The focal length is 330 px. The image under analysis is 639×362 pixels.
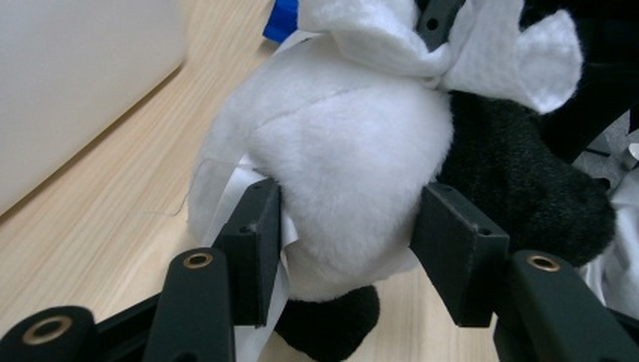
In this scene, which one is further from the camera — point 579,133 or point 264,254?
point 579,133

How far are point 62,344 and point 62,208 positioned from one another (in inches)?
8.84

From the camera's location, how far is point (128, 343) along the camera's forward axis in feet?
0.198

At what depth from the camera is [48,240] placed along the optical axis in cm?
21.1

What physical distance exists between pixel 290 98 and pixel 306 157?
0.074 feet

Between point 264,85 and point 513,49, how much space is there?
3.26 inches

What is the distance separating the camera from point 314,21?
0.094 m

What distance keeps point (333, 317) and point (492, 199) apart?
0.398 ft

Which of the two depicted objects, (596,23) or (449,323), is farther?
(596,23)

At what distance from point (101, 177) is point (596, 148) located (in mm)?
1620

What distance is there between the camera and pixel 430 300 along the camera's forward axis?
216 mm

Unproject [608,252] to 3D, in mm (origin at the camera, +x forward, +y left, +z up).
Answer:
(308, -274, -68)

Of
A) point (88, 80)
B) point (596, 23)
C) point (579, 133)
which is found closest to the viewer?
point (88, 80)

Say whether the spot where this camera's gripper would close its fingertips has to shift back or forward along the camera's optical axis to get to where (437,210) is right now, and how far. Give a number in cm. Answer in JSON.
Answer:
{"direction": "back", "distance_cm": 2.9}

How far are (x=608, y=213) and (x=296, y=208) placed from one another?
0.349 feet

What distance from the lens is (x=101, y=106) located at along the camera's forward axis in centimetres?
24.1

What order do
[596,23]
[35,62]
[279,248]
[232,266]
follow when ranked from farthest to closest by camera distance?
[596,23]
[35,62]
[279,248]
[232,266]

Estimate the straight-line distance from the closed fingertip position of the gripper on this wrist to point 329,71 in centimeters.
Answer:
4.6

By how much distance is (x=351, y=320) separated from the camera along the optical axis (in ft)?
0.616

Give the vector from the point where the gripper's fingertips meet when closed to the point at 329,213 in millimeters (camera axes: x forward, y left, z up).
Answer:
(-1, 6, -4)

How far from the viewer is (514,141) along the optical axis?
4.54 inches

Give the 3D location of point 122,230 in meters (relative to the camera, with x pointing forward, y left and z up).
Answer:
(0.220, 0.133, -0.033)

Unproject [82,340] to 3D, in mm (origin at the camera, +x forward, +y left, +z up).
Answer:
(49, 36, -24)

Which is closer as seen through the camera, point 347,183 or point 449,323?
point 347,183

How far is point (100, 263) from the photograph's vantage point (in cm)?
20.6

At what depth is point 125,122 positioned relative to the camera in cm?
27.1

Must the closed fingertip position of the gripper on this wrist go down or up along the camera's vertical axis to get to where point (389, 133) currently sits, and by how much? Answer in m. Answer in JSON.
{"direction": "up", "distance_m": 0.023}
